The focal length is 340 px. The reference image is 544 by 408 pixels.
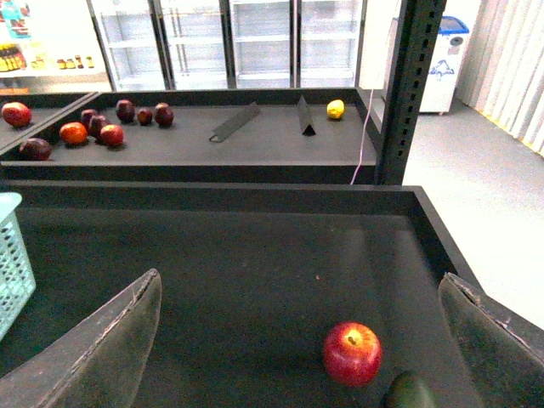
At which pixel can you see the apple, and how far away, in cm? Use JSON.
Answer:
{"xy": [352, 353], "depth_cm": 44.1}

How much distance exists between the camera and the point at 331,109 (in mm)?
1331

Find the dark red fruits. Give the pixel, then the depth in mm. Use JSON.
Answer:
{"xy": [111, 134], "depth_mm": 1166}

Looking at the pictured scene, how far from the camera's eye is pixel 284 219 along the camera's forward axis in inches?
31.72

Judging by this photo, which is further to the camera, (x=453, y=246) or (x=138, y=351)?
(x=453, y=246)

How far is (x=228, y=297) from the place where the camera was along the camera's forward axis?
61.1 cm

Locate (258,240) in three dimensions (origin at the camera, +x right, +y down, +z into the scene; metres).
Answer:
(-0.029, 0.070, 0.743)

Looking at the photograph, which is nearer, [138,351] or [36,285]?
[138,351]

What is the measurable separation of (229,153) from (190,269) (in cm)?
53.0

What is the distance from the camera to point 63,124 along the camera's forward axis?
4.169ft

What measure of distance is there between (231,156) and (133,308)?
102.9cm

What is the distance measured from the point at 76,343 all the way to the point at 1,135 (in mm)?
1628

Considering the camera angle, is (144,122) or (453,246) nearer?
(453,246)

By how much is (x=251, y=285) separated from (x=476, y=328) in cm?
56.8

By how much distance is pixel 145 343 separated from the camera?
8.7 cm

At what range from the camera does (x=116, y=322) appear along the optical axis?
0.075m

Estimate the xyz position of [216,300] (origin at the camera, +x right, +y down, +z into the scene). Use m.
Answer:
(-0.100, 0.165, 0.603)

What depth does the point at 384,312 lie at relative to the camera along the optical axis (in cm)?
57.6

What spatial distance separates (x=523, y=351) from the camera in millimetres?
70
